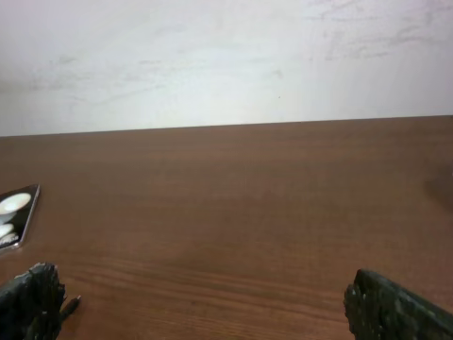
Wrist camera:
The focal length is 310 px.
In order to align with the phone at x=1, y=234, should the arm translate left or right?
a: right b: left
b
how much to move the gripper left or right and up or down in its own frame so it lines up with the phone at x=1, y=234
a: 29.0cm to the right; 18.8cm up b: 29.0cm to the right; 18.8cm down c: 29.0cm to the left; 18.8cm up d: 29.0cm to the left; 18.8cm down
d
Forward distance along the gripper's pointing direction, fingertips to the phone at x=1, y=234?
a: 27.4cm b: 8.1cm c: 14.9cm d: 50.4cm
a
